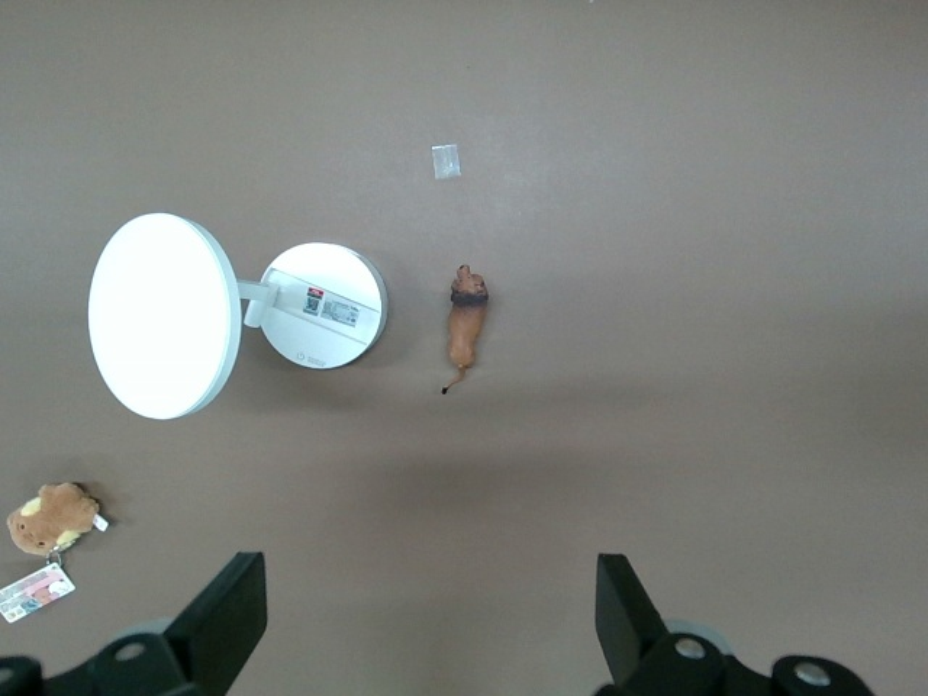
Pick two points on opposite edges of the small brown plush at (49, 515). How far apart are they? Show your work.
Actual size ≈ 5.8 cm
Endpoints: (34, 499), (73, 542)
Size in pixels = √((73 - 34)² + (542 - 499)²) = 58 px
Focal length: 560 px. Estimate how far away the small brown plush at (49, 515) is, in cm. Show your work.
Distance = focal length × actual size / size in pixels = 560 × 5.8 / 58 = 56.0 cm
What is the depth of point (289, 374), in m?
0.566
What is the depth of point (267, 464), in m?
0.580
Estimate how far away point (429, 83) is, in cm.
52.1
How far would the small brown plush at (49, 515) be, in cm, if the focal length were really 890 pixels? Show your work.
Distance = focal length × actual size / size in pixels = 890 × 5.8 / 58 = 89.0 cm
